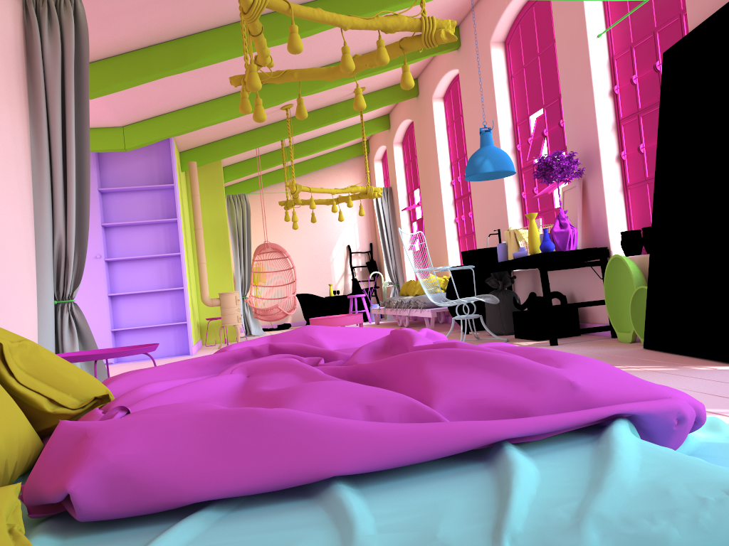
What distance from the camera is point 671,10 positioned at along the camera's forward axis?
4937 millimetres

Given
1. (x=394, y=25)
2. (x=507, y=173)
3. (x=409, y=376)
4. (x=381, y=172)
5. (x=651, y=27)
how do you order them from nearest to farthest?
(x=409, y=376)
(x=394, y=25)
(x=651, y=27)
(x=507, y=173)
(x=381, y=172)

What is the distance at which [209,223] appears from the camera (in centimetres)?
1079

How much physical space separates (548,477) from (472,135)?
771 centimetres

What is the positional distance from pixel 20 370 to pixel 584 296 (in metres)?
5.38

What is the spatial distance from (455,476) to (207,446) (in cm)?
51

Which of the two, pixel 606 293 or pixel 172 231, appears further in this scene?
pixel 172 231

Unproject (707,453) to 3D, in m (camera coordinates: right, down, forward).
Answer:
(1.10, 0.55, 2.02)

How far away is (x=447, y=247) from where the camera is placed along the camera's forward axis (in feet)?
32.7

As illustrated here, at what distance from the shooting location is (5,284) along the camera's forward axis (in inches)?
131

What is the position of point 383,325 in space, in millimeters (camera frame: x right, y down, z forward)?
(333, 808, 11154)

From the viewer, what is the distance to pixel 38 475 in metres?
1.20

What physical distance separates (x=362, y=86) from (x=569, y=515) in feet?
31.0

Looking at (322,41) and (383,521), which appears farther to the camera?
(322,41)

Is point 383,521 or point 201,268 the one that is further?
point 201,268

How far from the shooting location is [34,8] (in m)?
4.13

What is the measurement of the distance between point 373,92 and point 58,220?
7.32 m

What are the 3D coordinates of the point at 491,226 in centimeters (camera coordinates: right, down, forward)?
(165, -70, 818)

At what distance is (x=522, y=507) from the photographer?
112cm

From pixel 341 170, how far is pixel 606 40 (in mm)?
9283

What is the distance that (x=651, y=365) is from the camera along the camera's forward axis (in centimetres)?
388

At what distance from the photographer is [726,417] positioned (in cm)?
246

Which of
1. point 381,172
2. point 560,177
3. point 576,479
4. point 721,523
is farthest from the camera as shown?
point 381,172
